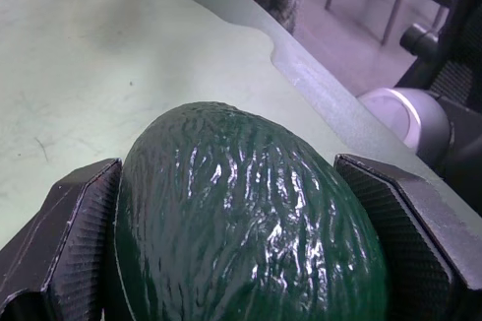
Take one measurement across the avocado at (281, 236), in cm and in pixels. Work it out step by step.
Actual size ≈ 5.1 cm
Edges: (109, 236), (377, 236)
Size in the image = 377 − 109 = 268 px
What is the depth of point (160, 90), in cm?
16.8
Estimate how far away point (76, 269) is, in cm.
6.6
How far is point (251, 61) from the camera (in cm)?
18.6
